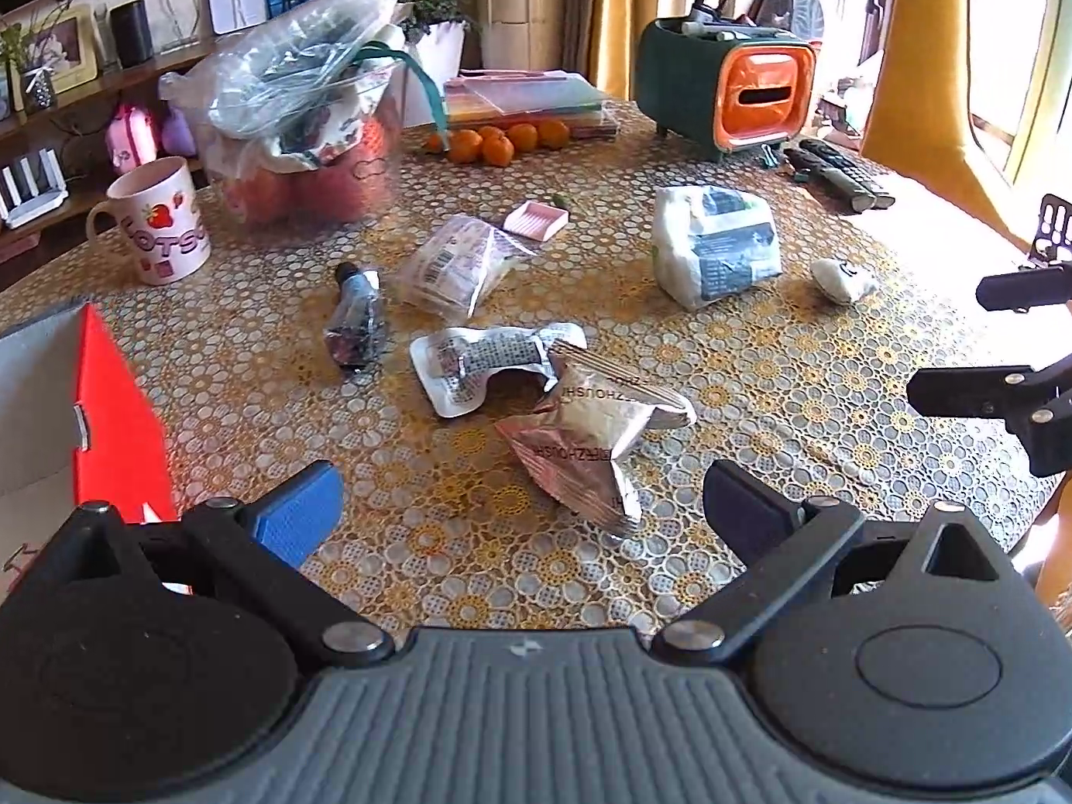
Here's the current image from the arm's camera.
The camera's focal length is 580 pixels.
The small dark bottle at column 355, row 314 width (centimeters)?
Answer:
3.4 cm
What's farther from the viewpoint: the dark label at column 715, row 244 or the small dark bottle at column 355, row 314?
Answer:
The dark label
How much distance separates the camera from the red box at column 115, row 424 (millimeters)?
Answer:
237 mm
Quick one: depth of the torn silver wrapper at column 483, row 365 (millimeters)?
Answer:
356 mm
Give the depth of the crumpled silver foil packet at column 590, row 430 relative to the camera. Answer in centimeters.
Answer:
28.1 cm
